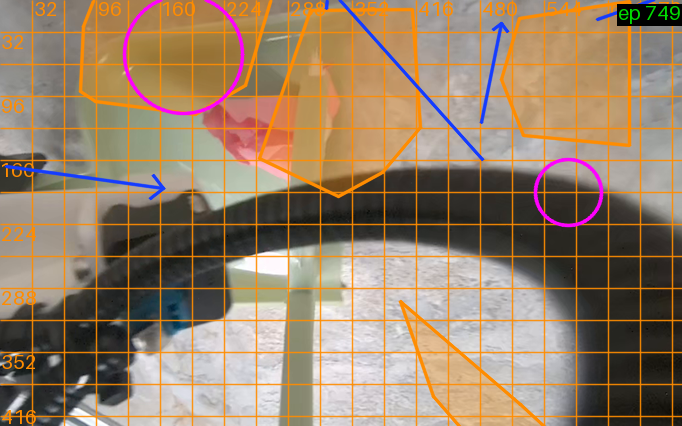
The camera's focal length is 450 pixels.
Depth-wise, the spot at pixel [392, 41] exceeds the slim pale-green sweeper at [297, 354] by 10 cm.
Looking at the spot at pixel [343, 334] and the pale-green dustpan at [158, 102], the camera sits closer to the pale-green dustpan at [158, 102].
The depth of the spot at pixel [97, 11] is 20 cm.
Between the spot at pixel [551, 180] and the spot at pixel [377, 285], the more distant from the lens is the spot at pixel [377, 285].
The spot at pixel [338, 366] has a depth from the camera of 26 cm.
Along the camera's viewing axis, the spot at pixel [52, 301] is 11 cm out.
